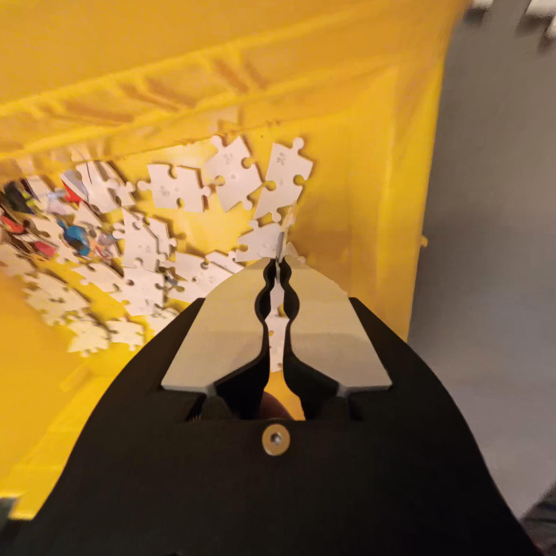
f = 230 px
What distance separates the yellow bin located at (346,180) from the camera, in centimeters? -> Roughly 12.7 cm from the viewpoint.
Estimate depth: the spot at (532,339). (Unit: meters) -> Roughly 0.172 m from the viewpoint.
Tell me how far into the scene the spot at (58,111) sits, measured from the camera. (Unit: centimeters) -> Maybe 6.2 cm.
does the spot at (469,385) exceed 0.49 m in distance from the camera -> No
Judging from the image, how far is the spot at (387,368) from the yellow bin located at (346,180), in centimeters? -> roughly 9.9 cm
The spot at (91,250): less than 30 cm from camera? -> Yes
